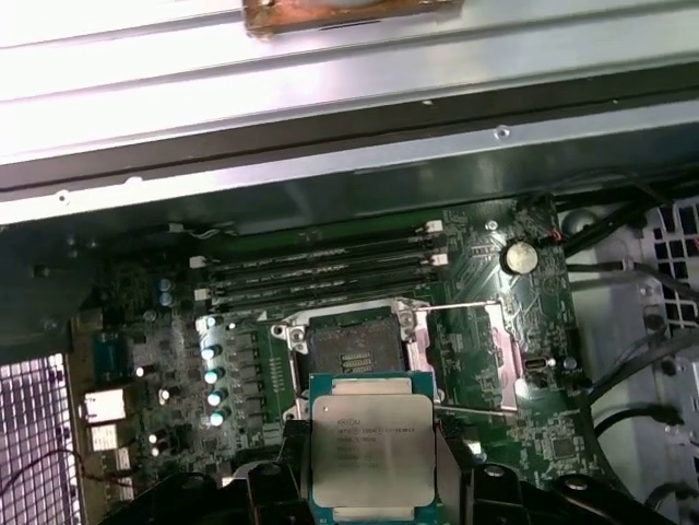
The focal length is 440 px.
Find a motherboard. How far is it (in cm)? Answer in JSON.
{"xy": [222, 322], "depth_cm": 27.9}
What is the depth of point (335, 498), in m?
0.149
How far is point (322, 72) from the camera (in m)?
0.308
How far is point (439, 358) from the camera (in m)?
0.277
